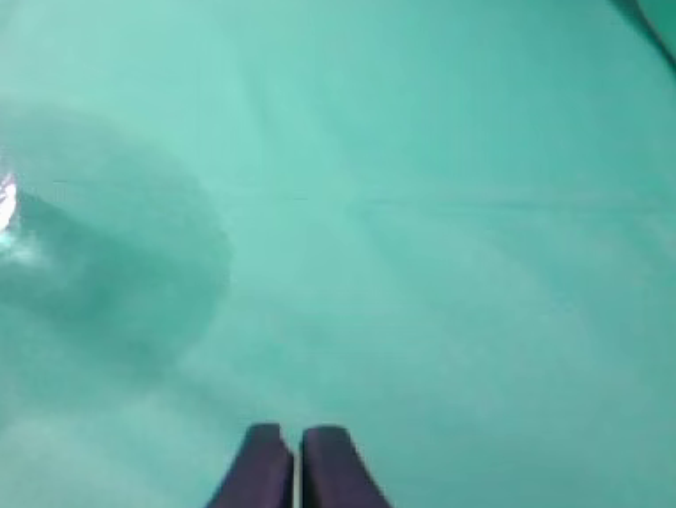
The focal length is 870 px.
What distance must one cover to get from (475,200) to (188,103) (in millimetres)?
155

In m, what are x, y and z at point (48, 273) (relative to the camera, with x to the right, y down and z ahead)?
(-0.112, 0.008, 0.332)

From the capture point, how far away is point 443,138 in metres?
0.418

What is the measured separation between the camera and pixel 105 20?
50.5 centimetres

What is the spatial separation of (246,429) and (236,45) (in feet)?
0.889

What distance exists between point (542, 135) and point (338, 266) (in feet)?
0.466

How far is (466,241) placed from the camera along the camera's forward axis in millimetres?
359

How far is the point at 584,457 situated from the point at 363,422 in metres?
0.070

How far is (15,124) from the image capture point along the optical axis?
413 mm

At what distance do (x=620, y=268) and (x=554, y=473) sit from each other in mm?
108

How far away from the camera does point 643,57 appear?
0.490m

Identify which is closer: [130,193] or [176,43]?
[130,193]

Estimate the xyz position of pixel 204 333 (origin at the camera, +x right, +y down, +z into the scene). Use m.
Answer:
(-0.048, 0.029, 0.312)

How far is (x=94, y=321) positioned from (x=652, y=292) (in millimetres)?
211

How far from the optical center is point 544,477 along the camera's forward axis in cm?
27.4

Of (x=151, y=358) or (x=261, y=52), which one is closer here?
(x=151, y=358)

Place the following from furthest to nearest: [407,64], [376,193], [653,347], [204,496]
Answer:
[407,64]
[376,193]
[653,347]
[204,496]

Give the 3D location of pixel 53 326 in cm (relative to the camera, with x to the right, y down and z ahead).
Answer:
(-10.3, 2.6, 31.1)

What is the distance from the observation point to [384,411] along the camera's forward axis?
0.951 ft

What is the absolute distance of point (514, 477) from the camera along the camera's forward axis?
27.4 centimetres

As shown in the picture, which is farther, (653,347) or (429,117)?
(429,117)

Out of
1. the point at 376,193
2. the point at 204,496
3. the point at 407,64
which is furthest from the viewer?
the point at 407,64

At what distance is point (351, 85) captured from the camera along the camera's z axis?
0.453 metres
